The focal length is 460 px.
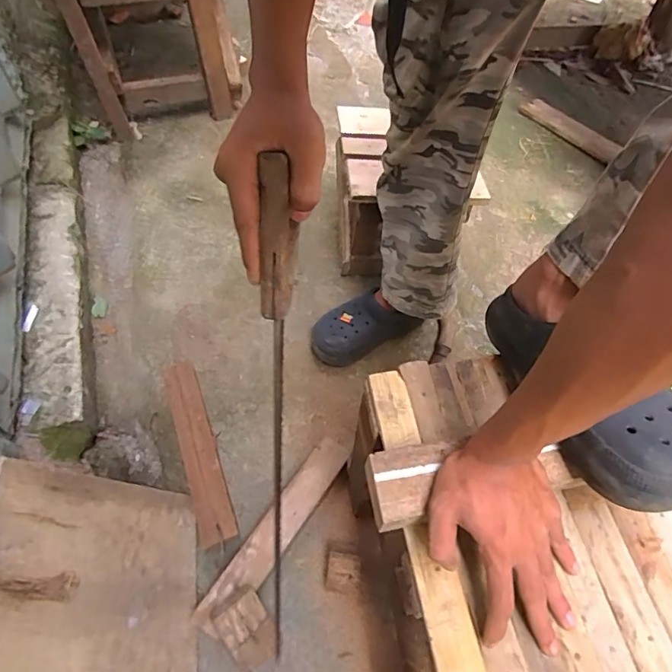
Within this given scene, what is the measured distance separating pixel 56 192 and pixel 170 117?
1.507 ft

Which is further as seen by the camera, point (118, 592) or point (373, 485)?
point (118, 592)

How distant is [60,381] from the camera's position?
85.0 centimetres

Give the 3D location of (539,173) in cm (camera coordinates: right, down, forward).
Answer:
(62.7, -49.7, 134.1)

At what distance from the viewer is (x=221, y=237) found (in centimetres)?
114.3

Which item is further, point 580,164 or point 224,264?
point 580,164

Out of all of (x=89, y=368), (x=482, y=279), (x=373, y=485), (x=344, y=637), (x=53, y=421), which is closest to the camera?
(x=373, y=485)

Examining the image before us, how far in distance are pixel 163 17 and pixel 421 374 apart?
1831mm

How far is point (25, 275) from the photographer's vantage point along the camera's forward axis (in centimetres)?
96.1

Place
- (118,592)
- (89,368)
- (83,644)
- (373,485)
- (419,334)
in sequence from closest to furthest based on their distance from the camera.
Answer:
(373,485) < (83,644) < (118,592) < (89,368) < (419,334)

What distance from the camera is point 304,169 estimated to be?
32.9cm

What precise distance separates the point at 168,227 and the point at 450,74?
82.3cm

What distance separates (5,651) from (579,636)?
0.519 metres

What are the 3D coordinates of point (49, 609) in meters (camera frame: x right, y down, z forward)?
(-0.295, 0.286, 0.533)

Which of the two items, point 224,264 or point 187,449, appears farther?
point 224,264

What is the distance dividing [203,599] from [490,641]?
48.3 centimetres

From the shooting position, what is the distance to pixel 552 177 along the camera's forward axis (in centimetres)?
133.5

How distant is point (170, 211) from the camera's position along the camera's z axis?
3.937ft

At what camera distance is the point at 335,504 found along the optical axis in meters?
0.812

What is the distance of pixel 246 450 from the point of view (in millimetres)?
861

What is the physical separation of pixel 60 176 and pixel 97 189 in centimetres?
9.3

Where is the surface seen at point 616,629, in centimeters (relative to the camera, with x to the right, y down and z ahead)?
(24.0, 24.9, 37.7)

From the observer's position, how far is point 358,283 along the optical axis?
3.549 feet
